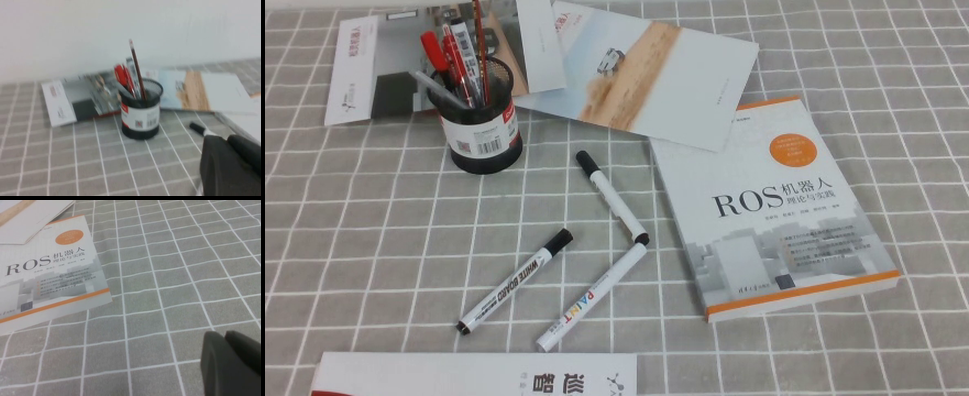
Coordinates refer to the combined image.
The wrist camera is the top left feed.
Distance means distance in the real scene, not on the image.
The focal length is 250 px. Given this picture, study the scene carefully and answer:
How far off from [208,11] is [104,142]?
492mm

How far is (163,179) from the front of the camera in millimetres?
431

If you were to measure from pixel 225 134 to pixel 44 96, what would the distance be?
447 mm

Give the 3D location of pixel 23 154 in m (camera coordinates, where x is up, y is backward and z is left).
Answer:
(-0.105, -0.494, 0.207)

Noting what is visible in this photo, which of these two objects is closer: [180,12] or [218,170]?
[218,170]

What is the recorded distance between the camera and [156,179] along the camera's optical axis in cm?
43.0

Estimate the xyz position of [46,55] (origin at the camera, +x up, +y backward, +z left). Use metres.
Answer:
(0.132, -0.710, 0.233)

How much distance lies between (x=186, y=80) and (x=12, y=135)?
0.458m

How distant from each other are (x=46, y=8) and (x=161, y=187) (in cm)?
51.6

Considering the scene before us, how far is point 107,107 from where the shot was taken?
588mm

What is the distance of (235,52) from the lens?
0.818m

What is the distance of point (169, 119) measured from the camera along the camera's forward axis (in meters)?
0.574

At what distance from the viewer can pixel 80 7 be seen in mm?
651

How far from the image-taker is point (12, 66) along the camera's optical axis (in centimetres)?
71.3

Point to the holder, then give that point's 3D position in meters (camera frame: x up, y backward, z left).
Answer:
(140, 118), at (-0.034, -0.487, -0.026)

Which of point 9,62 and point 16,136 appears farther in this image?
point 9,62

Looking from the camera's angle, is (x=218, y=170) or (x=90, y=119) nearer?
(x=218, y=170)

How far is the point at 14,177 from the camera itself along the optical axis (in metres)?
0.443
